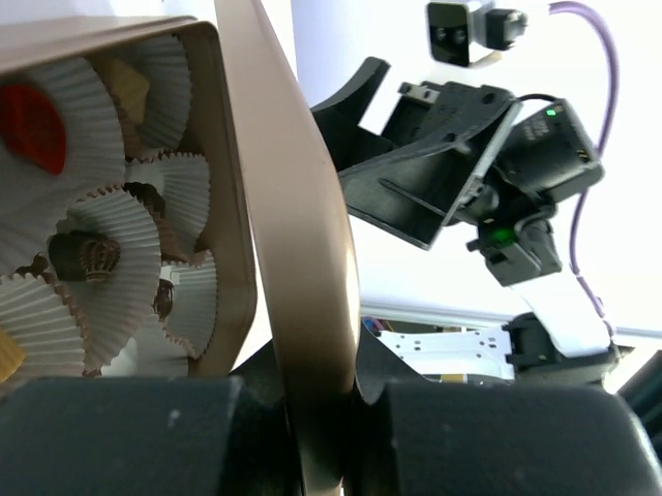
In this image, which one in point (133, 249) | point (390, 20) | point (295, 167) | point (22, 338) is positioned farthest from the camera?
point (390, 20)

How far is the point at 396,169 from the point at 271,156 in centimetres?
17.1

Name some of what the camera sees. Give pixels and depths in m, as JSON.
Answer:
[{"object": "box", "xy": [237, 269], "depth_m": 0.282}]

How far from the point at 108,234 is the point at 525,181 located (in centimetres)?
28.5

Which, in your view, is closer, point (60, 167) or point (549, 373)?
point (60, 167)

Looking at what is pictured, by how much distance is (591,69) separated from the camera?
1.917 feet

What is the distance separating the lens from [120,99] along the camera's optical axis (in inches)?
6.87

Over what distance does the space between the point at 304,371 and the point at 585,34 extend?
0.69 meters

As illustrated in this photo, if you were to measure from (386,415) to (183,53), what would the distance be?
219mm

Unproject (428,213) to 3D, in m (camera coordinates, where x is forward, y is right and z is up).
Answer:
(0.245, 0.058, 0.022)

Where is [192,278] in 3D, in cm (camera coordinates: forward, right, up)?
(26.8, -9.2, -1.9)

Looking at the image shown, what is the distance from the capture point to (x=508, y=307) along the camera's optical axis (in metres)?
0.95

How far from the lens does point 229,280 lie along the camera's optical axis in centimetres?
28.6

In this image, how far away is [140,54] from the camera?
196 millimetres

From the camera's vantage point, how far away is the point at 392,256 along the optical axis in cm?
91.7

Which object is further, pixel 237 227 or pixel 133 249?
pixel 237 227

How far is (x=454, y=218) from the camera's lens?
35.1 cm

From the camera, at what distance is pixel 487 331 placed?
0.57 meters
